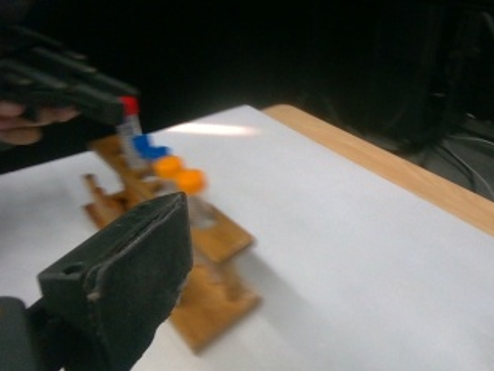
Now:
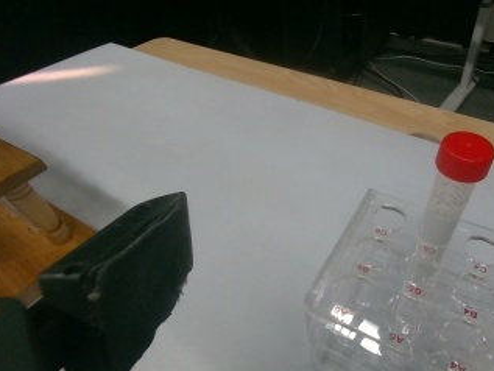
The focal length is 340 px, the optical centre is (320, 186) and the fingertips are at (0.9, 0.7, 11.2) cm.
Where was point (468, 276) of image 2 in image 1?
out of view
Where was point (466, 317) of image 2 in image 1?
out of view
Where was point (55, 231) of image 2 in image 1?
[232, 291]
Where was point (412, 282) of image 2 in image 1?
out of view
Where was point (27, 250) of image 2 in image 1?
[206, 299]
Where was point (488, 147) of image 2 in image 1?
out of view
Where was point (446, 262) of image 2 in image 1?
out of view
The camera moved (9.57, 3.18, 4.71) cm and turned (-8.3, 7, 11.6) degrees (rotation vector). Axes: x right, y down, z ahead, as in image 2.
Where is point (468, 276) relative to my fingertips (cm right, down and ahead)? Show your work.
Same point in image 1: out of view, so can't triangulate
Depth ≈ 15.5 cm
Right of the camera = (x - centre x) × depth / focal length = (468 - 320) × 15.5 / 340 = 6.7 cm
Down from the camera = (y - centre y) × depth / focal length = (276 - 186) × 15.5 / 340 = 4.1 cm
From the fingertips = (right, down, depth) - fingertips = (6.7, 4.1, 15.5) - (0.9, 0.7, 11.2) = (5.8, 3.4, 4.3) cm
Would closing now pinch that exact spot? no
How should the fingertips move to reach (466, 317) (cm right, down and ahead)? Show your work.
Same point in image 1: out of view, so can't triangulate
Depth ≈ 13.8 cm
Right of the camera = (x - centre x) × depth / focal length = (466 - 320) × 13.8 / 340 = 5.9 cm
Down from the camera = (y - centre y) × depth / focal length = (317 - 186) × 13.8 / 340 = 5.3 cm
From the fingertips = (right, down, depth) - fingertips = (5.9, 5.3, 13.8) - (0.9, 0.7, 11.2) = (5.0, 4.6, 2.6) cm
Would closing now pinch that exact spot? no
